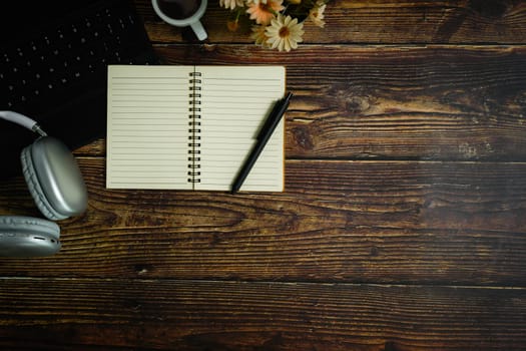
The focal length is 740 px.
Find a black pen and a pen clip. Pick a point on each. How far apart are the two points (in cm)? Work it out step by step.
Black pen: pixel (263, 139), depth ≈ 88.8 cm
Pen clip: pixel (274, 114), depth ≈ 89.3 cm
Gap across the image ≈ 3.3 cm
Depth gap = 89.3 − 88.8 = 0.5 cm
Straight-line distance = √(gap across the image² + depth gap²) = √(3.3² + 0.5²) = 3.3 cm
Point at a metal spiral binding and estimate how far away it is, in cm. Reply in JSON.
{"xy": [194, 127], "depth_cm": 90.2}
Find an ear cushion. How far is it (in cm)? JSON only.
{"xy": [37, 187], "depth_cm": 81.8}
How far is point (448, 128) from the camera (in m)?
0.912
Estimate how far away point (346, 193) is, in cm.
90.8
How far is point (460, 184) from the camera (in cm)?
90.8
